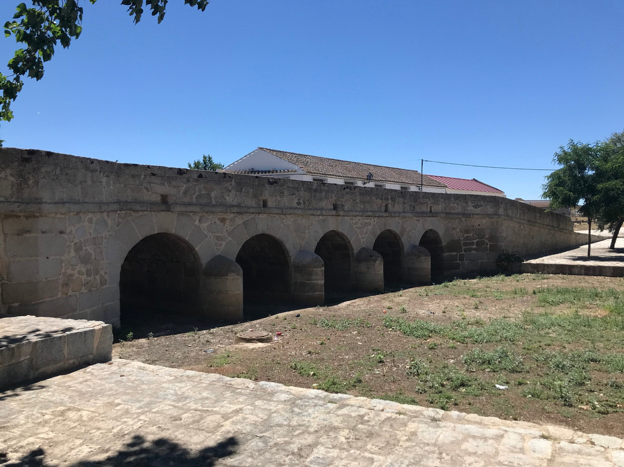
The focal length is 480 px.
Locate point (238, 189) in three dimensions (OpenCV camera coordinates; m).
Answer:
(-1.45, -0.86, 9.43)

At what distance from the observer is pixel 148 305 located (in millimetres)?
9664

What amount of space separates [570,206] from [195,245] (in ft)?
45.8

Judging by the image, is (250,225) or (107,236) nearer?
(107,236)

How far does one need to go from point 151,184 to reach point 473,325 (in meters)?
5.91

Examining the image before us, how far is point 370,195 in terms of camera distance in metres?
12.9

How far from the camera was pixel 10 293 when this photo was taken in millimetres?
5836

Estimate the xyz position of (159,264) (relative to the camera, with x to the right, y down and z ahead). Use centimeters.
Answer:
(-303, 63, 955)

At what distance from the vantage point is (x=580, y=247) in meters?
23.3

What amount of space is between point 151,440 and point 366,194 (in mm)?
10165

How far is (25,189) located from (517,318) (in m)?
8.00

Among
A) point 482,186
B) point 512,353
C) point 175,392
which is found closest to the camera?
point 175,392

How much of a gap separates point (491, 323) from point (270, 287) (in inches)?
201

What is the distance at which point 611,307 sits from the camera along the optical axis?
29.5 ft

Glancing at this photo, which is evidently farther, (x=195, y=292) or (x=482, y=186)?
(x=482, y=186)

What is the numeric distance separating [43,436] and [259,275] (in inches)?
328

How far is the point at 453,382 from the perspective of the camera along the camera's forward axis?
519 cm

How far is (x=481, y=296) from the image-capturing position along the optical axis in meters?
11.4

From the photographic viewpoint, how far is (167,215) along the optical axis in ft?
26.6

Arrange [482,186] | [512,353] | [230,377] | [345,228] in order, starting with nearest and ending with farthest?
[230,377] < [512,353] < [345,228] < [482,186]

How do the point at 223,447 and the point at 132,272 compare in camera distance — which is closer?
the point at 223,447

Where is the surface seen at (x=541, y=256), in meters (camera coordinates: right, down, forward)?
(8.46, 0.86, 17.70)

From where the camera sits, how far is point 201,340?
7.41m
